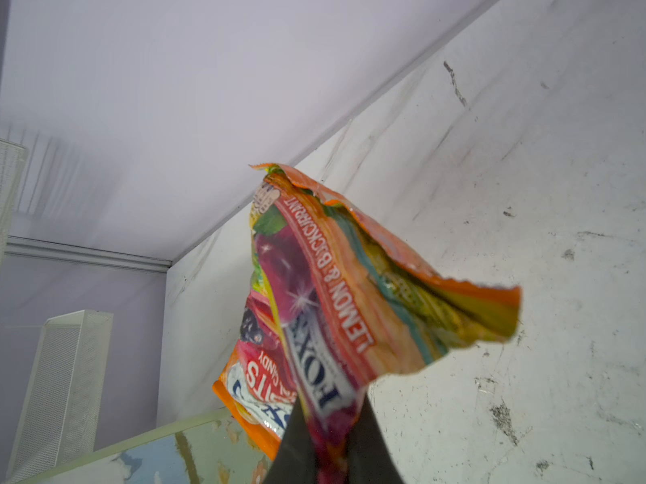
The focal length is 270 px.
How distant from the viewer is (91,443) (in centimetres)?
52.4

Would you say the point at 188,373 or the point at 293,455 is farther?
the point at 188,373

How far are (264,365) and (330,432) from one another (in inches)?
2.33

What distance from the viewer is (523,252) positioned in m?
0.241

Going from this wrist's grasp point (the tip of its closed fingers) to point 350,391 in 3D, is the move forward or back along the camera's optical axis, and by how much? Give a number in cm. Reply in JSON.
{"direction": "back", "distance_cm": 3.5}

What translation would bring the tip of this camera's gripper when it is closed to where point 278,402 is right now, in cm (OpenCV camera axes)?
(-2.1, 1.1, 1.3)

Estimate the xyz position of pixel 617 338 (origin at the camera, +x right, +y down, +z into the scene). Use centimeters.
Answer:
(21.6, 6.6, 19.4)

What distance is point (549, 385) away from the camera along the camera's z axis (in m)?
0.214

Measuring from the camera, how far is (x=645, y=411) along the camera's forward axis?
7.10 inches

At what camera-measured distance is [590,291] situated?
0.208 m

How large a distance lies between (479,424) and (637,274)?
16.4cm

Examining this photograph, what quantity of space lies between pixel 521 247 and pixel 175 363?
729 mm

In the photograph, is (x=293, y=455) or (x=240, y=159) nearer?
(x=293, y=455)

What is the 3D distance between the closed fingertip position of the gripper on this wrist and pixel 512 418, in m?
0.221

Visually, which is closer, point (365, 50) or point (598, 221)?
point (598, 221)

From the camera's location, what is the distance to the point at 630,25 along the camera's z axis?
21.9cm

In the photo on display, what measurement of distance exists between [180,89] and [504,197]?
1.369 feet

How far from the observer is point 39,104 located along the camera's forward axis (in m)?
0.363

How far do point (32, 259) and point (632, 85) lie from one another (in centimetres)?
104.2

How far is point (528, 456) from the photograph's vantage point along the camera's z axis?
21.5 cm

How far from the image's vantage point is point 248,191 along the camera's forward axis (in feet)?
1.947

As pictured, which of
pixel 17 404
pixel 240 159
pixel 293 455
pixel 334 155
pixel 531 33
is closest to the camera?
pixel 293 455

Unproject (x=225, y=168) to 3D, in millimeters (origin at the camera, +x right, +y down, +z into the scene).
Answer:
(-186, -132, 520)

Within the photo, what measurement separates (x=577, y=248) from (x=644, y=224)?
41mm

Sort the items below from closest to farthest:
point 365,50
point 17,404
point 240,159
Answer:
1. point 365,50
2. point 240,159
3. point 17,404

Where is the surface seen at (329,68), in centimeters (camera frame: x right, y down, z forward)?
(0.9, -22.7, 37.6)

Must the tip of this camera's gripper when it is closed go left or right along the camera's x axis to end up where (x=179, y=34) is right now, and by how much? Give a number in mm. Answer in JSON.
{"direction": "left", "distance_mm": 169}
